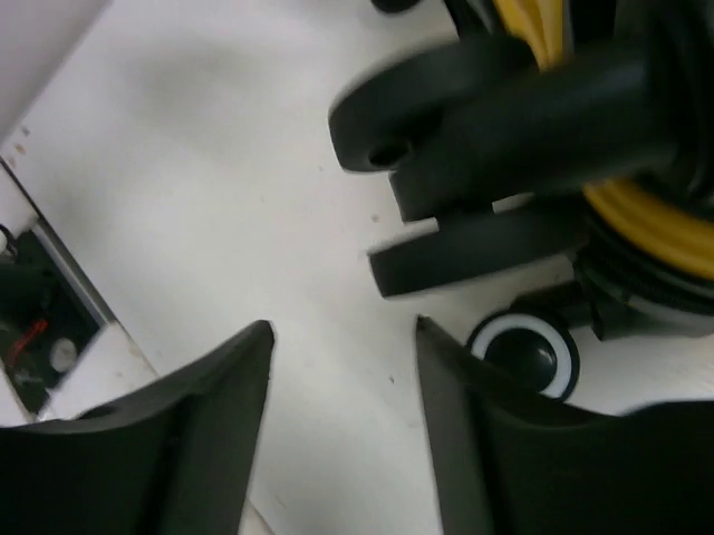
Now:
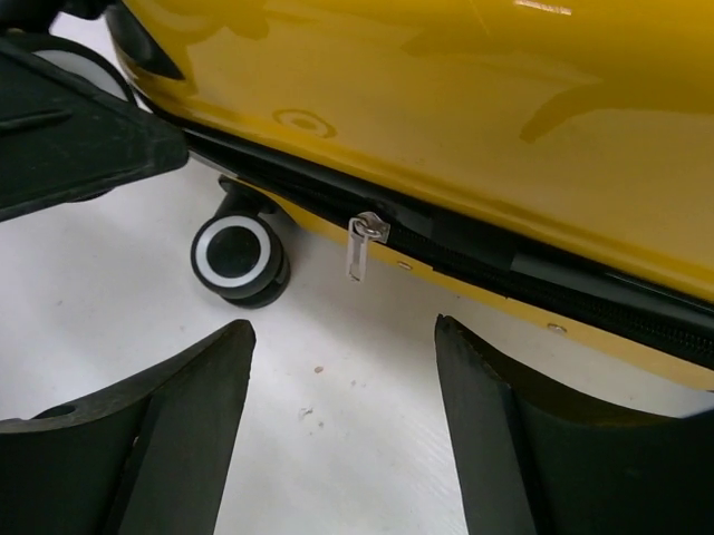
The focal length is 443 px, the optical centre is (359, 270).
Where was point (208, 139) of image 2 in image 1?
moved
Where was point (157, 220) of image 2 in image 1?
[242, 118]
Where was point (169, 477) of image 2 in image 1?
on the gripper
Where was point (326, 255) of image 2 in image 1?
hidden
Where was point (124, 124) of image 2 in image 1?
moved
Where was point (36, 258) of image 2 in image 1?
[150, 161]
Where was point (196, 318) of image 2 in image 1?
[274, 189]
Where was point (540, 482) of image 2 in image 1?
on the gripper
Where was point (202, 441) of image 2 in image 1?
on the gripper
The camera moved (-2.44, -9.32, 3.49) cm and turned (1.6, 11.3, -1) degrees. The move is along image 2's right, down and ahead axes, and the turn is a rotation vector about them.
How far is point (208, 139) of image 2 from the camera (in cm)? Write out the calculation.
In image 1: it moved, so can't triangulate
Estimated depth ≈ 19.1 cm
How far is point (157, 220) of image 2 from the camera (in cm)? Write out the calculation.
In image 1: (242, 118)
Lens distortion: small
Corrected for the turn = (242, 118) rotated by (-1.6, -11.3, 1) degrees = (147, 118)
Shift in y = 118 - 220 = -102 px
Pixels from centre = 118 - 270 = -152 px
Depth = (focal length × move down - pixels from centre × move ahead) / shift = (443 × (-9.32) - (-152) × 3.49) / (-102) = (-4128.76 - (-530.48)) / (-102) = -3598.28 / (-102) = 35.3 cm
